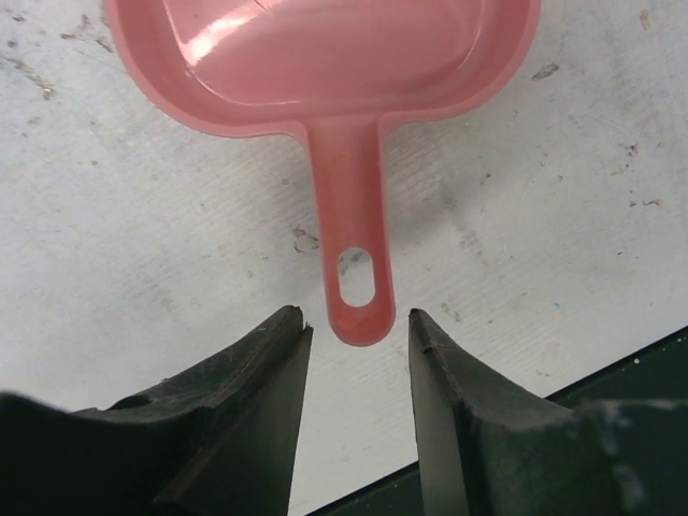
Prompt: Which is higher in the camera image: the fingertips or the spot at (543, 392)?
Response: The fingertips are higher in the camera image.

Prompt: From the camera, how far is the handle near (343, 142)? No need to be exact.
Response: Maybe 16 centimetres.

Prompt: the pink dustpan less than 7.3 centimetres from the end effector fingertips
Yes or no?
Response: no

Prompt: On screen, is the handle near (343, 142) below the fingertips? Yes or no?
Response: No.

